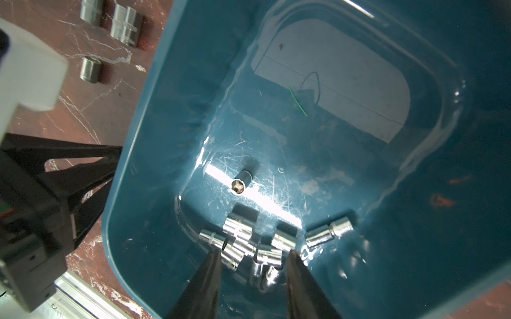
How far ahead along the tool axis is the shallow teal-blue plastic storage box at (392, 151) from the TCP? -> Roughly 0.050 m ahead of the tips.
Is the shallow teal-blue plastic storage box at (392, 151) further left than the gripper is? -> no
